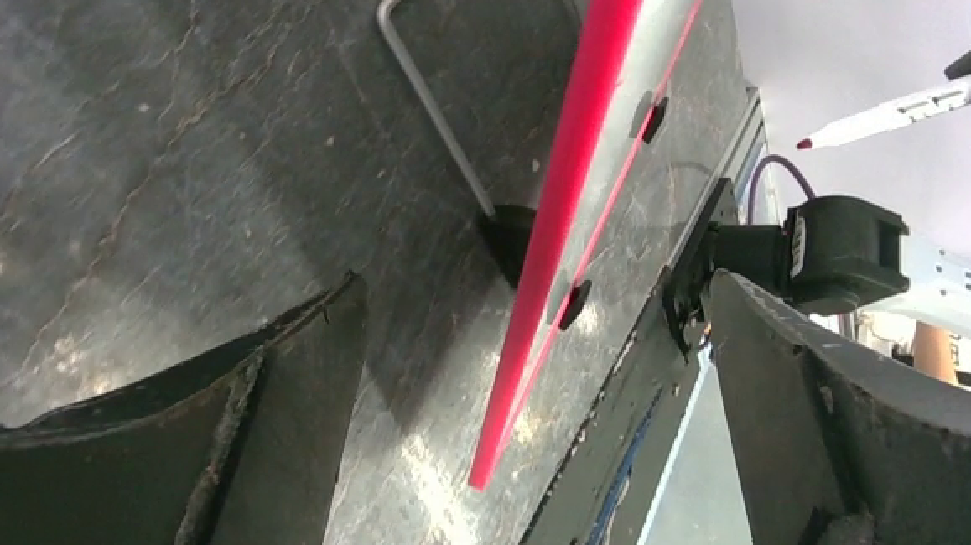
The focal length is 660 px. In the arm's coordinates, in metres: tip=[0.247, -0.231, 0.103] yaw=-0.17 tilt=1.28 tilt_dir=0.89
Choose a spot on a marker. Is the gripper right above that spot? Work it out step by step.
Marker: at (896, 113)
Going straight down, the gripper lands at: (264, 293)
Gap right in the image ≈ 0.128 m
Gap up in the image ≈ 0.060 m
Image right, in the arm's axes = (cos(yaw), sin(yaw)) = (cos(-0.17), sin(-0.17)) = (0.986, -0.169)
Image up, in the arm's axes = (-sin(yaw), cos(yaw)) = (0.169, 0.986)
Move = gap right × image right + gap up × image up = 0.128 × (0.986, -0.169) + 0.060 × (0.169, 0.986) = (0.136, 0.038) m
Goal = tip + move = (0.247, -0.231) + (0.136, 0.038) = (0.383, -0.193) m
Length of the move = √(0.136² + 0.038²) = 0.141 m
Lined up (within 0.02 m)? 0.141 ≥ 0.02, so no
